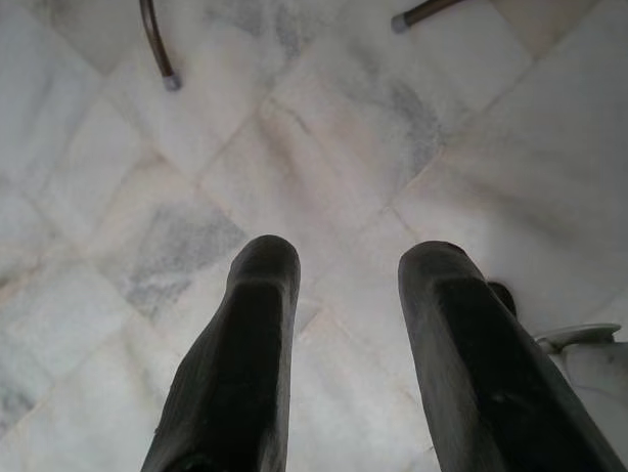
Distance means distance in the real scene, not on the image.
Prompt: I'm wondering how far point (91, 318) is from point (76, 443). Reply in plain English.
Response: Roughly 0.221 metres in a straight line.

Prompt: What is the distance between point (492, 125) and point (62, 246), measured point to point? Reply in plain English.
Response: Roughly 0.722 metres.

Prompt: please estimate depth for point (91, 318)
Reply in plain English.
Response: 0.712 metres, roughly.

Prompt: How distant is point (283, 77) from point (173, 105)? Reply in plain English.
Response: ~0.188 metres

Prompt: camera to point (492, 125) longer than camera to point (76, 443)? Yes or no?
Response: No

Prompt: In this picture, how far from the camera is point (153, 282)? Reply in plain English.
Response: I'd say 0.685 metres.

